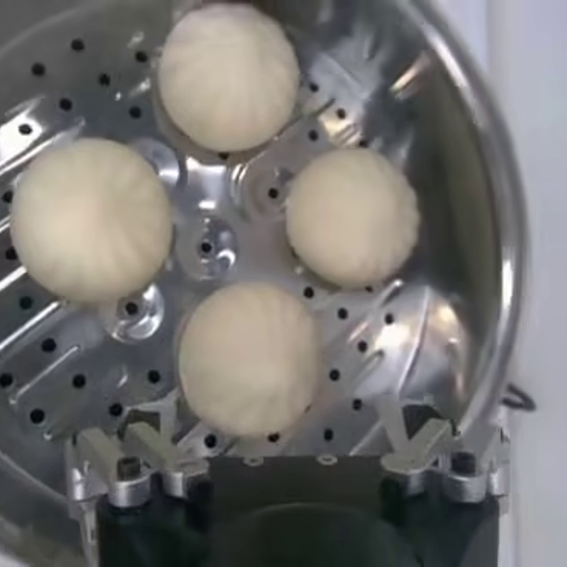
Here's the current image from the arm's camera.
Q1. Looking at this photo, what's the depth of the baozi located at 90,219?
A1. The range from the camera to the baozi located at 90,219 is 8.7 inches.

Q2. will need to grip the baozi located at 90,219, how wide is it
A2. The baozi located at 90,219 is roughly 2.8 inches across.

